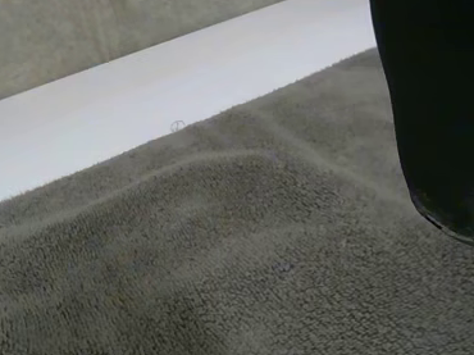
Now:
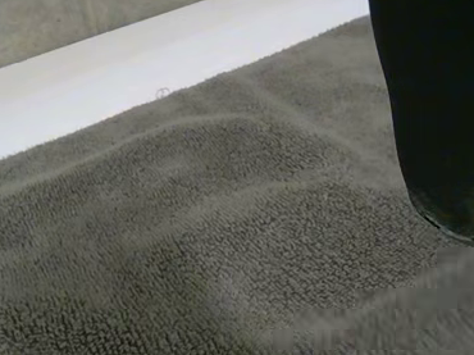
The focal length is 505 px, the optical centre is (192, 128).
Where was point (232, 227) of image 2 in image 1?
[252, 275]
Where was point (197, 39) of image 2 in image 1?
[209, 65]
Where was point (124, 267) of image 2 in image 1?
[146, 313]
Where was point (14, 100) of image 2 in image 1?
[29, 129]
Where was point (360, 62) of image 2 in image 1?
[373, 95]
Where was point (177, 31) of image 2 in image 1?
[188, 57]
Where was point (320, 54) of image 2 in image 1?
[333, 86]
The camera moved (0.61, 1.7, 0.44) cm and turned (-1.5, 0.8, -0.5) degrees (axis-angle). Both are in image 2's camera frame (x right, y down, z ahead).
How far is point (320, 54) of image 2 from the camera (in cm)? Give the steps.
In image 1: (333, 86)
Lens distortion: small
Corrected for the turn = (333, 86) rotated by (1.5, -0.8, 0.5) degrees = (326, 74)
Parallax in y = 74 − 54 = 20 px
Pixels from centre = 74 − 128 = -54 px
Depth = (focal length × move down − pixels from centre × move ahead) / parallax = (505 × 1.7 − (-54) × 0.44) / 20 = (858.5 − (-23.76)) / 20 = 882.26 / 20 = 44.1 cm
